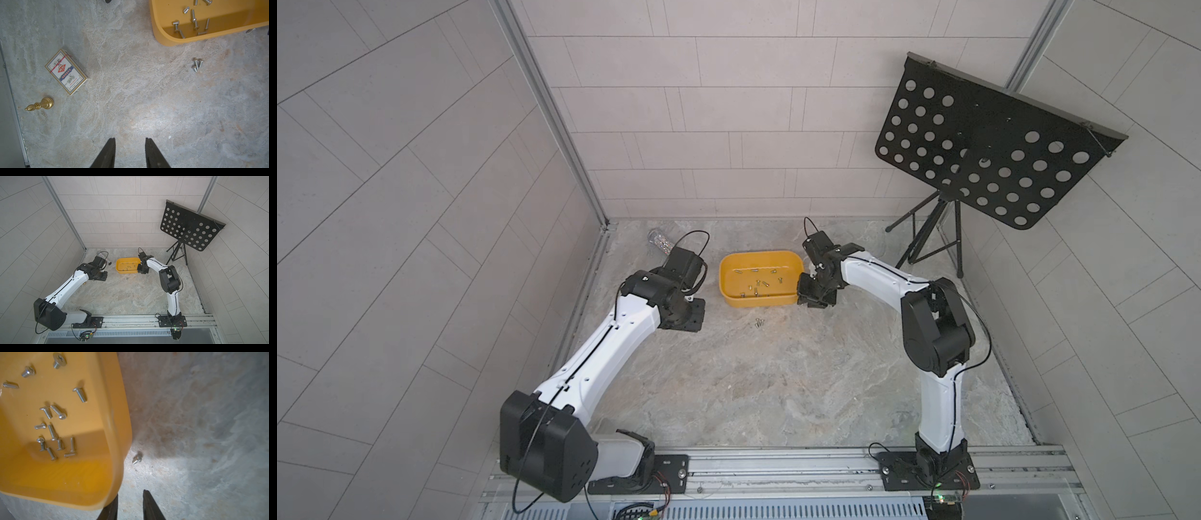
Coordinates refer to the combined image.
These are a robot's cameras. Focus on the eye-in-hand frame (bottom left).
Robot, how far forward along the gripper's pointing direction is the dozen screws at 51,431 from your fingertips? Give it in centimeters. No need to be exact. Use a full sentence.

In the pointing direction, the distance still to close between the jaws and the dozen screws at 51,431 is 8 cm.

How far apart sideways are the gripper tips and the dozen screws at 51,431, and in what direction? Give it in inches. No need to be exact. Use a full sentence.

The TCP must translate sideways to align with the dozen screws at 51,431, by 5 in left.

